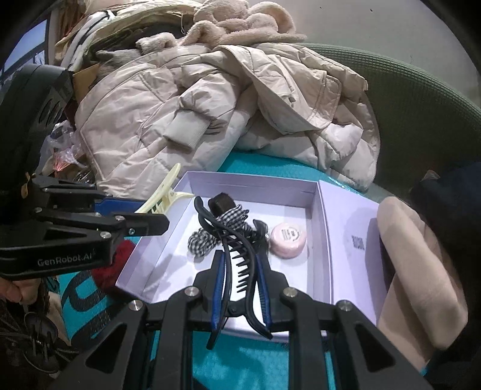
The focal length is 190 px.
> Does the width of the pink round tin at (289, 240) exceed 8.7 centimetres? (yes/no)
No.
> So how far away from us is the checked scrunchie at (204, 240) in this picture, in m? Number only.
0.237
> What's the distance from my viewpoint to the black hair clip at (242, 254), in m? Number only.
0.122
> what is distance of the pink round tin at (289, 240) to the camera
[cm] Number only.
23.7
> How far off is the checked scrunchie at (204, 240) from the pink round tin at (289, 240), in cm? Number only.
11.1
